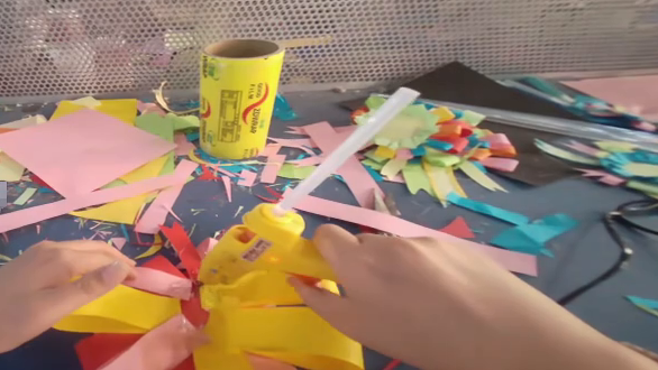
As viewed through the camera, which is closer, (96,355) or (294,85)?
(96,355)

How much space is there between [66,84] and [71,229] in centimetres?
43.0

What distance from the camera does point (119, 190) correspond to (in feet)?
1.138

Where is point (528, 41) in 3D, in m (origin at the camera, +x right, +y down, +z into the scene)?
(0.308, -0.331, 0.812)

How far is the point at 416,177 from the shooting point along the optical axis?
0.492 meters

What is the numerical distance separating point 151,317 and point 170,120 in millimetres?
366

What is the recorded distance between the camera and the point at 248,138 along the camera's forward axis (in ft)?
1.394

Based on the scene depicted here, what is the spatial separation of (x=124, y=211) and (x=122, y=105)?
288mm

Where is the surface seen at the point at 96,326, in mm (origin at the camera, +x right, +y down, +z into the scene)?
(-139, 126, 197)

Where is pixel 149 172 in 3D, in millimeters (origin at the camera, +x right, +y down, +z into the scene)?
(-198, -19, 385)

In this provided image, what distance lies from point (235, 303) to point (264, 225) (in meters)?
0.114

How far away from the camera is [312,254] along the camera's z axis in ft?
0.720

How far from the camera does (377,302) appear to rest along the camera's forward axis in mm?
202

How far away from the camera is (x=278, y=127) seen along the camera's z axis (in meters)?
0.543

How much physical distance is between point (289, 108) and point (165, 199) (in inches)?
12.51

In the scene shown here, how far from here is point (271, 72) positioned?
0.369 metres

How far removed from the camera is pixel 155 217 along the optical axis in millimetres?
331

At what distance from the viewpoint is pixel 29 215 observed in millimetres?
276

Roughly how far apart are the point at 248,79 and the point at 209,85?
45 millimetres
